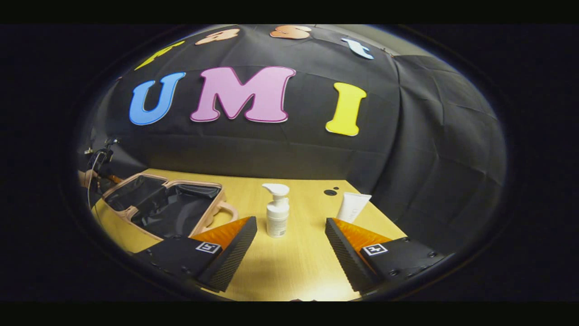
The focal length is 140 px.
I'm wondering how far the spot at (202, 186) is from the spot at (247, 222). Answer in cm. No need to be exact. about 36 cm
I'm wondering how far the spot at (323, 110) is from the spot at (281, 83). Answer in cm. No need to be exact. about 19 cm
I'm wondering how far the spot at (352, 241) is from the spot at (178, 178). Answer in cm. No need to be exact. about 70 cm
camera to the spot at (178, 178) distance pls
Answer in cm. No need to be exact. about 48 cm
